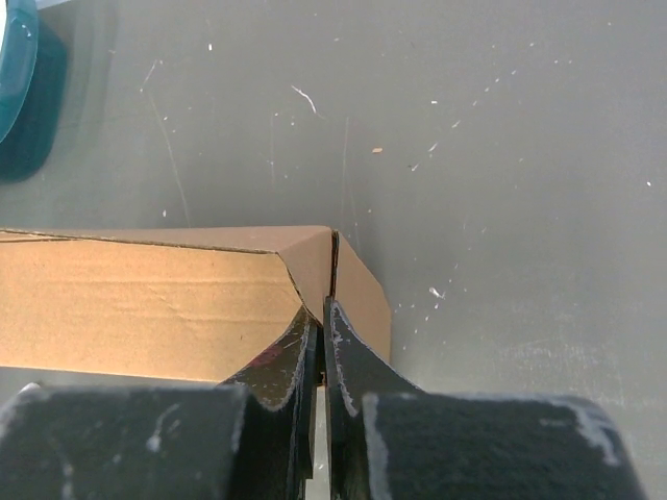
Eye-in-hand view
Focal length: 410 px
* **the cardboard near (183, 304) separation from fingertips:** 7.6 centimeters
